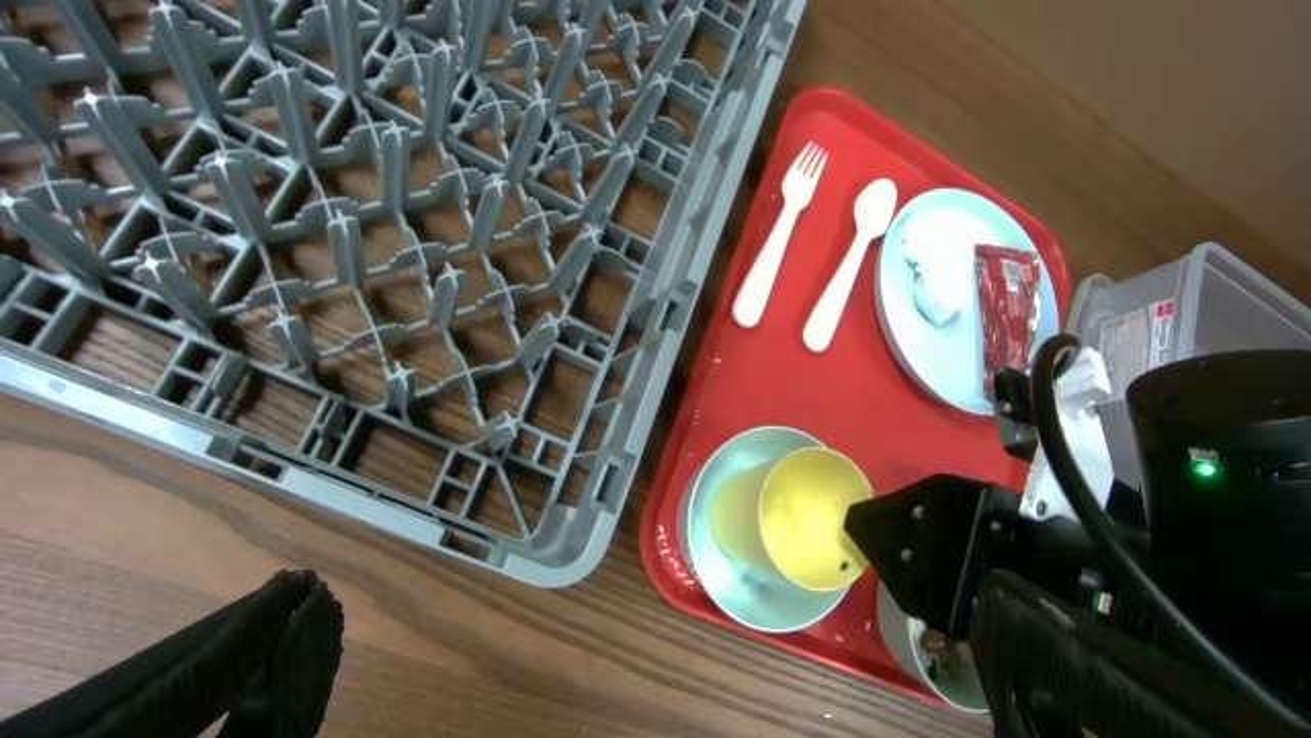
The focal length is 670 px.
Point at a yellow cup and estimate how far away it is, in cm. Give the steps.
Location: (785, 501)
Edges: (711, 512), (842, 520)
Size in the image = √((842 − 711)² + (520 − 512)²) = 131 px
Real size ≈ 7.1 cm
Depth = focal length × real size ÷ size in the image = 670 × 7.1 ÷ 131 = 36.3 cm
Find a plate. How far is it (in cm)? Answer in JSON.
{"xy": [939, 351], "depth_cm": 51.6}
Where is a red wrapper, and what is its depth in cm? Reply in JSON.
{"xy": [1008, 265], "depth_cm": 54.4}
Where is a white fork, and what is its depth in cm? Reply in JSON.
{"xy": [808, 167], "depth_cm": 50.0}
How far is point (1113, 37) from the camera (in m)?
0.57
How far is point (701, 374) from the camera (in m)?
0.44
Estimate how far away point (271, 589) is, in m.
0.08
